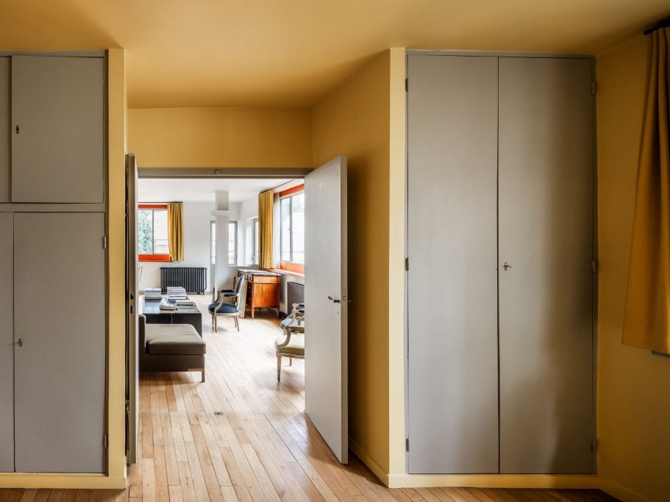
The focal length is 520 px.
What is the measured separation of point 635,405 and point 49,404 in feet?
10.5

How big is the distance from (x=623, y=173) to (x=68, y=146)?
3066 mm

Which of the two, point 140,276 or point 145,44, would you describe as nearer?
point 145,44

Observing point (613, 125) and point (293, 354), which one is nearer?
point (613, 125)

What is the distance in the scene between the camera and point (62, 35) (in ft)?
9.06

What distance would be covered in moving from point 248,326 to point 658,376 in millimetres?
6758

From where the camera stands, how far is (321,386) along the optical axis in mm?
3728

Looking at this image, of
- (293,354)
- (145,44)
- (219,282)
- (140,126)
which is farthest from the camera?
(219,282)

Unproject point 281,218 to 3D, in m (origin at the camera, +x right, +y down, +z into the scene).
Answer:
(-1.03, -0.62, 10.12)

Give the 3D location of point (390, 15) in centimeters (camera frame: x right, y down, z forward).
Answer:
(26, -112, 248)

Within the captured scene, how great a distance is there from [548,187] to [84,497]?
3052 mm

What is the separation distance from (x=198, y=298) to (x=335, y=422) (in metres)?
10.0

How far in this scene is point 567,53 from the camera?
2953 millimetres

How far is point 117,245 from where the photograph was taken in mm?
2998

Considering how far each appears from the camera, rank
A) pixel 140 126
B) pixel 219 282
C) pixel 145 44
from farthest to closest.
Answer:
pixel 219 282 → pixel 140 126 → pixel 145 44

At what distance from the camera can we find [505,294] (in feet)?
9.66

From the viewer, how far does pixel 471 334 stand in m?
2.95

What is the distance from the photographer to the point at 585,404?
2960mm

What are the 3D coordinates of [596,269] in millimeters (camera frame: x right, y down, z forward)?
(1485, 105, 2948)

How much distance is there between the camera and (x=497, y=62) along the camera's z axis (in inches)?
116

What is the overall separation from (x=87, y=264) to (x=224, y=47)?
1.44 meters

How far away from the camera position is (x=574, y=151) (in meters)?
2.95

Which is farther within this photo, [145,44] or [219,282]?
[219,282]
